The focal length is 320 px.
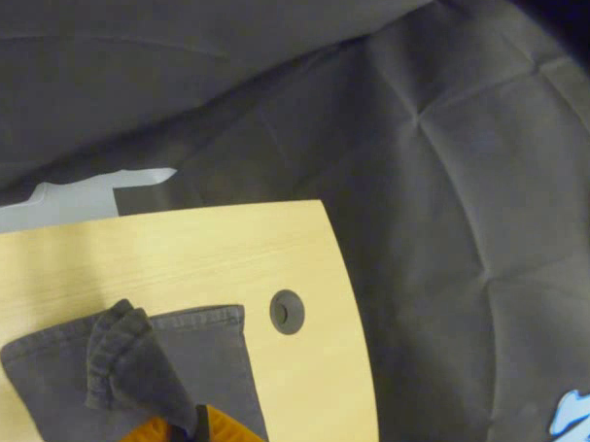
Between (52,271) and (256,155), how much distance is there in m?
0.737

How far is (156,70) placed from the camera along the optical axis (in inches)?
21.52

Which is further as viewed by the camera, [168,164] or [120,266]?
[168,164]

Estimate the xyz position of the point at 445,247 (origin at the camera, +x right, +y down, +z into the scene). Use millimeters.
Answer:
(296, 42, 551)

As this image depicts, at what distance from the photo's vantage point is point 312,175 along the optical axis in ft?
2.533

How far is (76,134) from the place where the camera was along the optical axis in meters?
0.568

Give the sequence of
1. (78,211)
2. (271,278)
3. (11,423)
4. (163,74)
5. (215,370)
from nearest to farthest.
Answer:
(11,423), (215,370), (271,278), (163,74), (78,211)

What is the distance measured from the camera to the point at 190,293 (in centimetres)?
27.6

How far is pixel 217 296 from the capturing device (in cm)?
29.7

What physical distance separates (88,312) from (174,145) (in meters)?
0.871

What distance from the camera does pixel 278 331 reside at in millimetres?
337

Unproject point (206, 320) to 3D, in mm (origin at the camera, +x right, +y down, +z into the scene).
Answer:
(-81, 107, 272)

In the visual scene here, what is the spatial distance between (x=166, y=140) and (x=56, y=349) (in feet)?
2.877

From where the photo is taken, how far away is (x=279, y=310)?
0.348 meters

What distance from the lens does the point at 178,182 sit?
3.565 feet

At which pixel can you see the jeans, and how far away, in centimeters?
(203, 367), 25.3 centimeters

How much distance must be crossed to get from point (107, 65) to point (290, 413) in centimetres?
72.4
